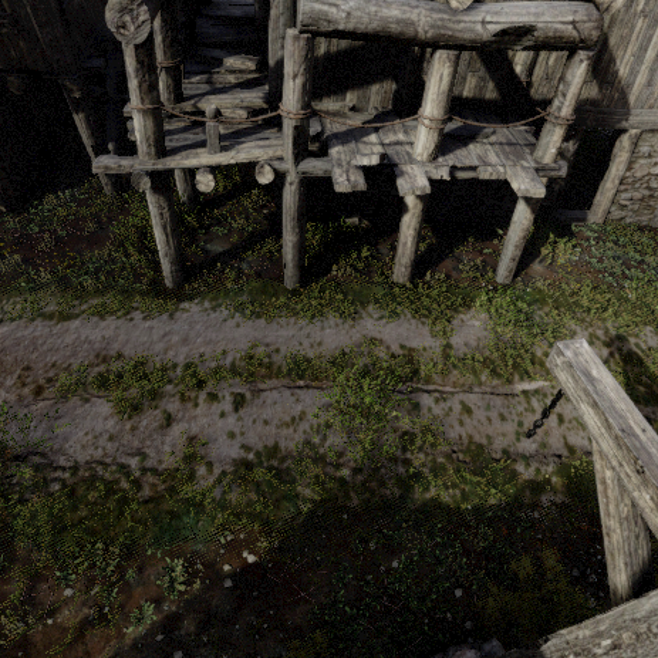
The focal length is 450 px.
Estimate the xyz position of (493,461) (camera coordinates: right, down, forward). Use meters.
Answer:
(2.61, 2.09, 6.86)

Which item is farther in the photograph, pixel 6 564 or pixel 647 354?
pixel 647 354

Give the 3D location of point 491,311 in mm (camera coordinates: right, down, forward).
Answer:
(3362, -339, 9104)

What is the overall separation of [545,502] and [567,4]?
7471 millimetres

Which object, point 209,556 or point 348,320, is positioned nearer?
point 209,556

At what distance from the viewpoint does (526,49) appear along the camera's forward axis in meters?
6.95

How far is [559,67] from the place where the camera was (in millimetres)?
9132

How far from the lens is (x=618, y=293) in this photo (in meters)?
9.73

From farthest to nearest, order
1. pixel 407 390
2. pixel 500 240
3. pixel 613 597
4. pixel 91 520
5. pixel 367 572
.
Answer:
pixel 500 240
pixel 407 390
pixel 91 520
pixel 367 572
pixel 613 597

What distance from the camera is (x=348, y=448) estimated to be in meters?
6.85

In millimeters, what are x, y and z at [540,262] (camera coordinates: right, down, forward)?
(5089, -1585, 10492)

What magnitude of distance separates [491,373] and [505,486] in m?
2.32

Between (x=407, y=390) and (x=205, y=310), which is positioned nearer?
(x=407, y=390)

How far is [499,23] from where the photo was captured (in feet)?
21.8

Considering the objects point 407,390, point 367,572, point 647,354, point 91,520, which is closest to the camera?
point 367,572

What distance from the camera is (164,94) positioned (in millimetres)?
9495

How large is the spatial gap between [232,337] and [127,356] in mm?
1762

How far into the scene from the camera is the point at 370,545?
243 inches

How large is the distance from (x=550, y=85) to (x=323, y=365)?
7.59 m

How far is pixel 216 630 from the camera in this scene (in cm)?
559

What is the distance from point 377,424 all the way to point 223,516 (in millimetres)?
2630

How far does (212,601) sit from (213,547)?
2.09ft

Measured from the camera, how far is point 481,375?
26.3ft
